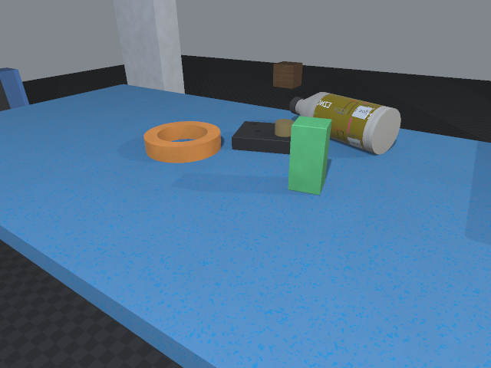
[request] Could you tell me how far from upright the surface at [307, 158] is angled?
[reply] 0 deg.
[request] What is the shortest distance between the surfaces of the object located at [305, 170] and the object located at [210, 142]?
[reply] 13.3 centimeters.
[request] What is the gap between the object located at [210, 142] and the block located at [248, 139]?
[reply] 1.8 centimeters.
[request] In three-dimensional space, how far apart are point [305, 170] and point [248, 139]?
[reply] 14.4 centimeters.
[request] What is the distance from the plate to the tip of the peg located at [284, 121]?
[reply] 1.9 centimeters.
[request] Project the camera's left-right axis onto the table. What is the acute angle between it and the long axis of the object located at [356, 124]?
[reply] 53 deg.
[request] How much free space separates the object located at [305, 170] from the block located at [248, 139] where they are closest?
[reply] 7.3 centimeters.
